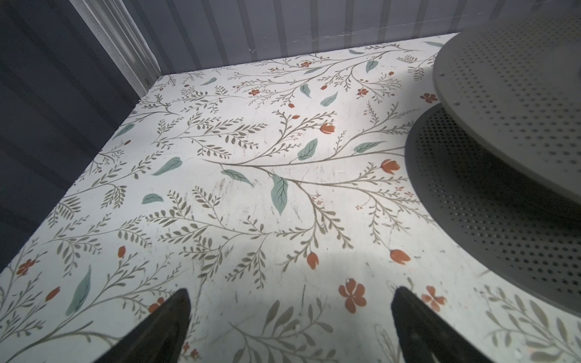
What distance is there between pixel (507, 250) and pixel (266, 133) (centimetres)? About 21.1 centimetres.
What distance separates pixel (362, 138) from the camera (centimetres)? About 20.3 centimetres.
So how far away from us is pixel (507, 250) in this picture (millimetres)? About 126 millimetres.
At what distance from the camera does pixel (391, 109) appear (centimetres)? About 22.4 centimetres.
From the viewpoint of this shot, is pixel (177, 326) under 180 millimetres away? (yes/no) Yes.
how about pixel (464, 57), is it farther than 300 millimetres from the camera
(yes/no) No.
